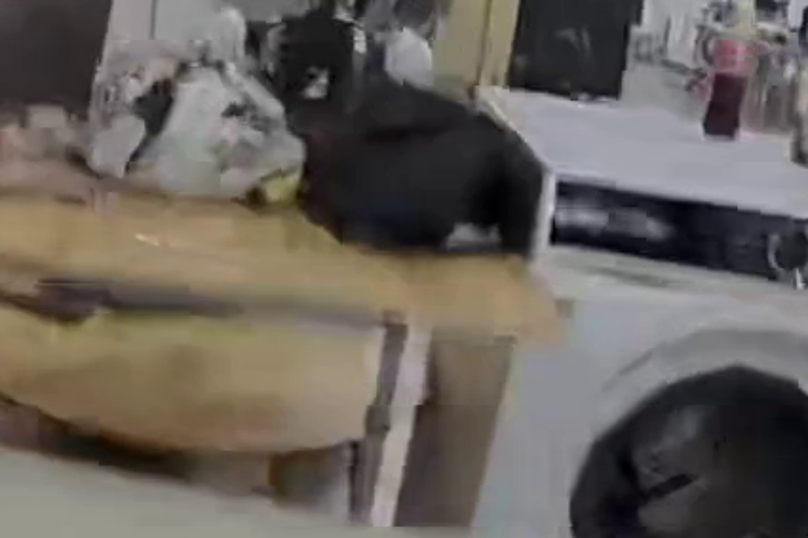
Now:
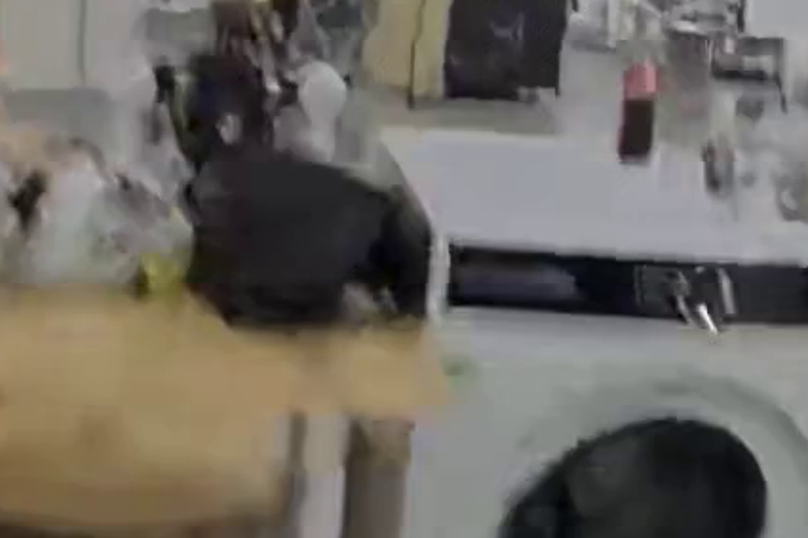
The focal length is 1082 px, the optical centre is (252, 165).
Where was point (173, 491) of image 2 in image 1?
[260, 417]
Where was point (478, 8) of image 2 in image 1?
[545, 9]
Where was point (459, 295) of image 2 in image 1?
[561, 234]
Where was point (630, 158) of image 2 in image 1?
[717, 135]
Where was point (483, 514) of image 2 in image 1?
[567, 452]
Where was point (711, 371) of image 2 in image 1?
[794, 330]
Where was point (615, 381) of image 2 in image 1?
[702, 330]
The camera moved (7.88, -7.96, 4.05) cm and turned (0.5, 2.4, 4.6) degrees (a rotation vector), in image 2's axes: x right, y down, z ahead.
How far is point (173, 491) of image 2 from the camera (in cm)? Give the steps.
Match in image 1: (260, 417)
Lens distortion: too large to triangulate
Depth ~ 135.5 cm
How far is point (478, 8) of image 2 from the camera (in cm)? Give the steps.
Match in image 1: (545, 9)
Lens distortion: small
With the camera's turn undone = (545, 9) rotated by (-0.5, -2.4, -4.6) degrees = (484, -1)
Parallax in y = -1 - 8 = -9 px, too small to triangulate
Depth ~ 750.7 cm
